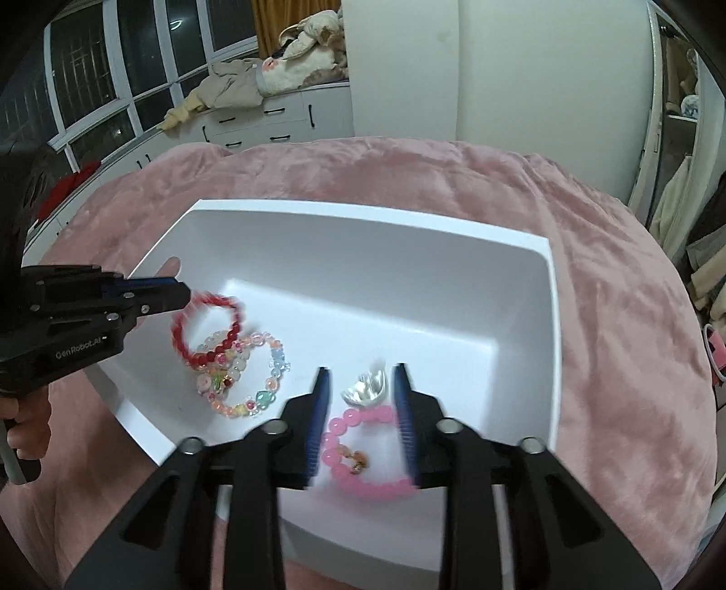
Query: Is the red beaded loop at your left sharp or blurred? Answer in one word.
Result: Blurred
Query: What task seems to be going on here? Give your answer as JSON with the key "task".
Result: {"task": "picking up or placing beaded jewellery with hand-held grippers"}
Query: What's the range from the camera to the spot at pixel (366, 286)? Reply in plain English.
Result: 21.0 centimeters, roughly.
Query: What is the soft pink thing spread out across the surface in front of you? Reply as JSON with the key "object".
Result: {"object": "blanket or bedspread"}
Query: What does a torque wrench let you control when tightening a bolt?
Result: How tightly it's turned
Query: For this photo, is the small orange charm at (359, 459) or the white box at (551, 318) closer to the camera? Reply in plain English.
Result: It's the white box.
